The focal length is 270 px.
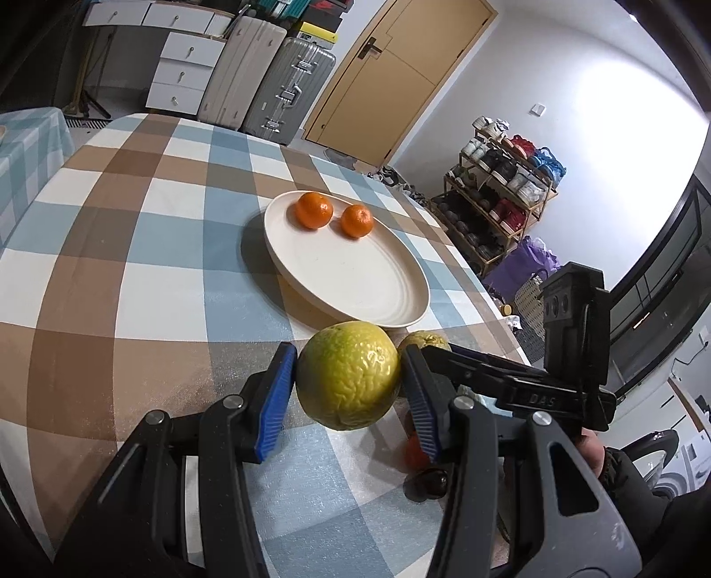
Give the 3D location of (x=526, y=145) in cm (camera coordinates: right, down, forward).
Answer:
(113.1, -84.2, 131.0)

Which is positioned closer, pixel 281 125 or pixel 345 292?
pixel 345 292

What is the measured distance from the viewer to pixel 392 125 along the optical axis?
229.1 centimetres

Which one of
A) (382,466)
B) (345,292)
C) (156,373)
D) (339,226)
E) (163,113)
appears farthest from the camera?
(163,113)

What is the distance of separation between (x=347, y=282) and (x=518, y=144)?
1.75 meters

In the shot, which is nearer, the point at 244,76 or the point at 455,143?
the point at 244,76

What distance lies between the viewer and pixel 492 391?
0.14 m

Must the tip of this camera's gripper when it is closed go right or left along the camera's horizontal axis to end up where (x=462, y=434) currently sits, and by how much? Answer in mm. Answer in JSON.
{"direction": "right", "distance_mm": 33}

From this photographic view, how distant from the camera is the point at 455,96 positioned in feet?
6.58

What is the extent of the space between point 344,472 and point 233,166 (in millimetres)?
365

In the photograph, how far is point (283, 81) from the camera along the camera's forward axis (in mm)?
1244

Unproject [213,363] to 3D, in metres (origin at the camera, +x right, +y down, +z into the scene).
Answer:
(-0.085, 0.054, 0.151)

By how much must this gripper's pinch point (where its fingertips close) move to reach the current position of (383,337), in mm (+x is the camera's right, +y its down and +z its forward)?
(16, -9, -13)

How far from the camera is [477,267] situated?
64.24 inches

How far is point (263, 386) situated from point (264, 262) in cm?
16.5

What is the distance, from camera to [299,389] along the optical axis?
0.363ft

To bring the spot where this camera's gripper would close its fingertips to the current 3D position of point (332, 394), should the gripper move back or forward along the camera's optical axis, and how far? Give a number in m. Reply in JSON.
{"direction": "back", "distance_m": 0.033}

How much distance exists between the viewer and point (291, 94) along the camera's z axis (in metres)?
1.32

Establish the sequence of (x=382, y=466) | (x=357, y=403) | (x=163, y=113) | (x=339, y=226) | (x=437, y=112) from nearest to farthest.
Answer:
(x=357, y=403) → (x=382, y=466) → (x=339, y=226) → (x=163, y=113) → (x=437, y=112)

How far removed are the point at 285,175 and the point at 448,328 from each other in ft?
1.03

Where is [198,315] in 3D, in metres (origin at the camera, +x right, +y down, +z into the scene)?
(-0.103, 0.025, 0.168)

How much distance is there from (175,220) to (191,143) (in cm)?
18.6

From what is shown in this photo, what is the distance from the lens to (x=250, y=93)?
4.081 ft

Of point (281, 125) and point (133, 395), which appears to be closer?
point (133, 395)

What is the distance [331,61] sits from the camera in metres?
1.23

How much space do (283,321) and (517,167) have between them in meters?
1.75

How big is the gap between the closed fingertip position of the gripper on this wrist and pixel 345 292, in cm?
13.5
